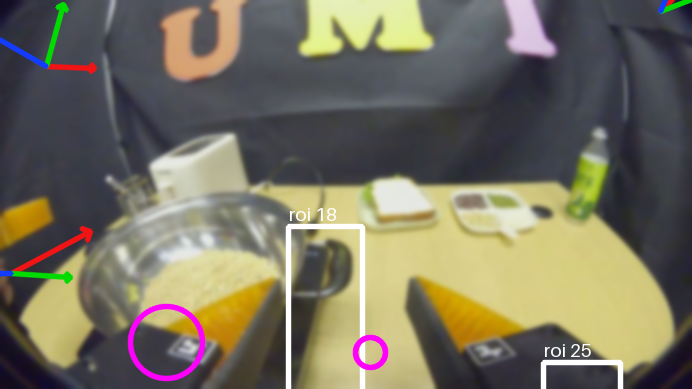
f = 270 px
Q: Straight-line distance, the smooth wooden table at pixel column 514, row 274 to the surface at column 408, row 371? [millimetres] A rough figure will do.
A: 227 mm
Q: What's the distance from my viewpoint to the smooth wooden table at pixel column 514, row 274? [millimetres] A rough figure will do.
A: 322 mm
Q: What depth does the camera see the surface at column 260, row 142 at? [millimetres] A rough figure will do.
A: 731 mm
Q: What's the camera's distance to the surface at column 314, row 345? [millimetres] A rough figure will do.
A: 262 mm
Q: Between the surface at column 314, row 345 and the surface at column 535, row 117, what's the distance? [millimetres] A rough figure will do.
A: 829 mm
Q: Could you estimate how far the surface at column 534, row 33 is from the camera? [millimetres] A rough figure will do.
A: 475 mm
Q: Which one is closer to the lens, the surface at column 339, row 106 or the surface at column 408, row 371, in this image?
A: the surface at column 408, row 371
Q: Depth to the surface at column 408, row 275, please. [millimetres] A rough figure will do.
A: 363 mm
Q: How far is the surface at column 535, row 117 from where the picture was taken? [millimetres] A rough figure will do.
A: 609 mm
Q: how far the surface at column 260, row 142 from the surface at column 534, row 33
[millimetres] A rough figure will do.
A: 911 mm
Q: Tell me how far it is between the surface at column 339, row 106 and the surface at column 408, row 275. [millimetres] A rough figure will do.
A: 520 mm
